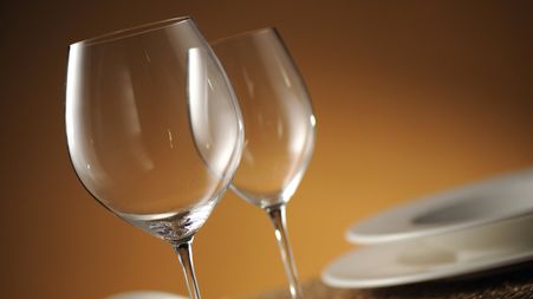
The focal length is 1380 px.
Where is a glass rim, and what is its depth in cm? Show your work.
Location: (130, 31)
Endpoints: (70, 46), (190, 18)
Apparent size = sqrt((190 - 70)^2 + (46 - 18)^2) = 123 px
True size ≈ 7.3 cm
Depth = focal length * true size / apparent size = 1380 * 7.3 / 123 = 81.9 cm
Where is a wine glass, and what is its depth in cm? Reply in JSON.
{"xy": [158, 149], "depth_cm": 80.2}
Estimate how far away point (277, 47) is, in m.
0.96
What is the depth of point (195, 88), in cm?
82.6
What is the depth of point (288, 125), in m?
0.95
